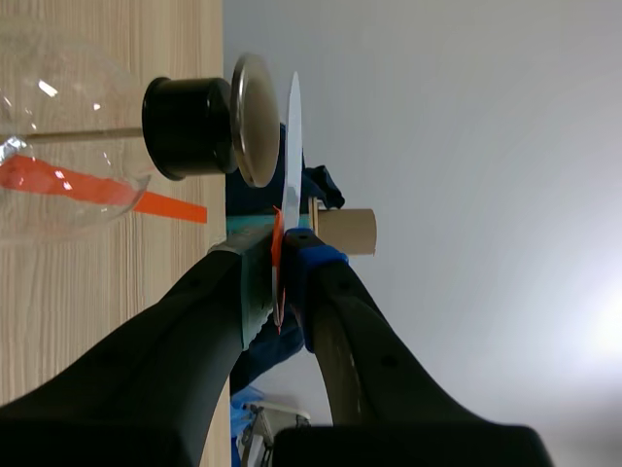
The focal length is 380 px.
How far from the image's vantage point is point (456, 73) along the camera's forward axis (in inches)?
36.70

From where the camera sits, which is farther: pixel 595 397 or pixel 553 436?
pixel 553 436

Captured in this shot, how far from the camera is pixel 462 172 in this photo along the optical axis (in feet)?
3.548

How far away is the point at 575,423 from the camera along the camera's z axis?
6.345ft

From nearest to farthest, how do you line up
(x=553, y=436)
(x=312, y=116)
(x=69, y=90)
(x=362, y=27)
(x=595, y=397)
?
1. (x=69, y=90)
2. (x=362, y=27)
3. (x=312, y=116)
4. (x=595, y=397)
5. (x=553, y=436)

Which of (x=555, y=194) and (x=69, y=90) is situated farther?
(x=555, y=194)

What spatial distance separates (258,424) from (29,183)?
2.132m

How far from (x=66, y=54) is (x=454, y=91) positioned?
2.975 feet

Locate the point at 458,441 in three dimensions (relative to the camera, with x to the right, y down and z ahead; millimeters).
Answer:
(16, 24, 43)

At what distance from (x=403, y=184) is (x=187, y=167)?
1032 mm

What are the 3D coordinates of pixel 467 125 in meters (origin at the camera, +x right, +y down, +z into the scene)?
(0.400, -0.280, 1.004)

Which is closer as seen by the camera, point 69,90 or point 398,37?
point 69,90

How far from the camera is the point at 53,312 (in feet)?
0.758

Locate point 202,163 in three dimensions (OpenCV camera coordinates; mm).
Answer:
(-43, -25, 142)

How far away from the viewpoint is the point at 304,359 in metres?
1.737

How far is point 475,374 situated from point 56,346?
182.9cm

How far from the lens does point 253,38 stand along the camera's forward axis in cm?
92.7

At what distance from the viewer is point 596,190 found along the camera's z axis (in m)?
1.074

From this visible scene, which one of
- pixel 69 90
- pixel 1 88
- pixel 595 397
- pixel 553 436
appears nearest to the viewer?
pixel 1 88

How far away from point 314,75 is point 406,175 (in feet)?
1.252

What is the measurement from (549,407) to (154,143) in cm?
228.4

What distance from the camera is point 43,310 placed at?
22.4 centimetres

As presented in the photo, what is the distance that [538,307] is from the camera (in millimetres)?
1394
